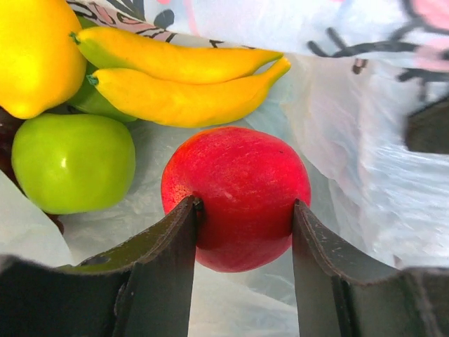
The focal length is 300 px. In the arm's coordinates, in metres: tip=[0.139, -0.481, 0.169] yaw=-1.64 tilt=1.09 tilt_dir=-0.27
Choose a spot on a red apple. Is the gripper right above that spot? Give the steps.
Red apple: pixel (237, 189)
Going straight down, the gripper lands at: (248, 205)
Offset right in the image: about -0.010 m
Offset up in the image: about 0.006 m
Image right, in the arm's axes = (cos(yaw), sin(yaw)) = (cos(-1.64), sin(-1.64)) = (-0.069, -0.998)
Image up, in the arm's axes = (-sin(yaw), cos(yaw)) = (0.998, -0.069)
Move = offset right * image right + offset up * image up = -0.010 * (-0.069, -0.998) + 0.006 * (0.998, -0.069) = (0.007, 0.010) m
Goal = tip + move = (0.139, -0.481) + (0.007, 0.010) = (0.146, -0.471) m
Length of the move = sqrt(0.007^2 + 0.010^2) = 0.012 m
Lined up (within 0.02 m)? 0.012 < 0.02, so yes
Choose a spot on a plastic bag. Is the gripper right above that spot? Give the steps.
Plastic bag: pixel (420, 210)
Going straight down, the gripper lands at: (248, 205)
Offset right in the image: about 0.038 m
Offset up in the image: about -0.003 m
Image right, in the arm's axes = (cos(yaw), sin(yaw)) = (cos(-1.64), sin(-1.64)) = (-0.069, -0.998)
Image up, in the arm's axes = (-sin(yaw), cos(yaw)) = (0.998, -0.069)
Move = offset right * image right + offset up * image up = 0.038 * (-0.069, -0.998) + (-0.003) * (0.998, -0.069) = (-0.006, -0.038) m
Goal = tip + move = (0.139, -0.481) + (-0.006, -0.038) = (0.133, -0.519) m
Length of the move = sqrt((-0.006)^2 + (-0.038)^2) = 0.038 m
Lined up (within 0.02 m)? 0.038 >= 0.02, so no
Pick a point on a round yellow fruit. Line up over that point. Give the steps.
Round yellow fruit: pixel (19, 48)
Going straight down, the gripper lands at: (248, 205)
Offset right in the image: about -0.119 m
Offset up in the image: about 0.086 m
Image right, in the arm's axes = (cos(yaw), sin(yaw)) = (cos(-1.64), sin(-1.64)) = (-0.069, -0.998)
Image up, in the arm's axes = (-sin(yaw), cos(yaw)) = (0.998, -0.069)
Move = offset right * image right + offset up * image up = -0.119 * (-0.069, -0.998) + 0.086 * (0.998, -0.069) = (0.094, 0.113) m
Goal = tip + move = (0.139, -0.481) + (0.094, 0.113) = (0.233, -0.368) m
Length of the move = sqrt(0.094^2 + 0.113^2) = 0.147 m
Lined up already (within 0.02 m)? 0.147 >= 0.02, so no
